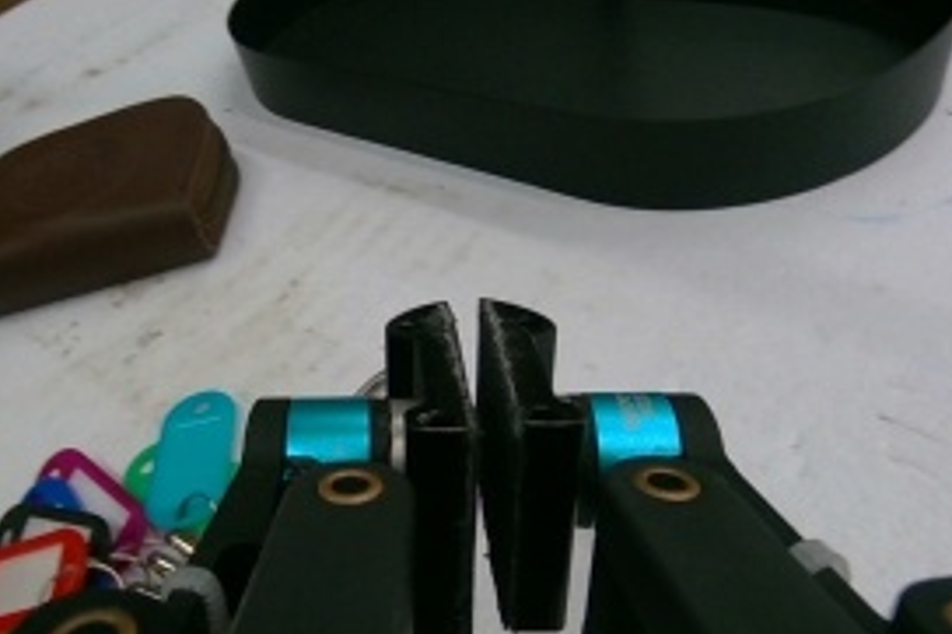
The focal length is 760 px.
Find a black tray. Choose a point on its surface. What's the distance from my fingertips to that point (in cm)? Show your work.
Where the fingertips would meet: at (462, 453), depth ≈ 11.2 cm
Black tray: at (645, 99), depth ≈ 27.2 cm
Ahead = object depth - fingertip depth = 27.2 - 11.2 = 16.0 cm
Right of the fingertips ≈ 7.9 cm
Down from the fingertips ≈ -11.7 cm
Total distance = sqrt(ahead^2 + right^2 + down^2) = sqrt(16.0^2 + 7.9^2 + (-11.7)^2) = 21.3 cm
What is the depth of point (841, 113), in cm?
20.4
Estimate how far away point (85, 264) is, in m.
0.264
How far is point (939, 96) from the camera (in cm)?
23.0
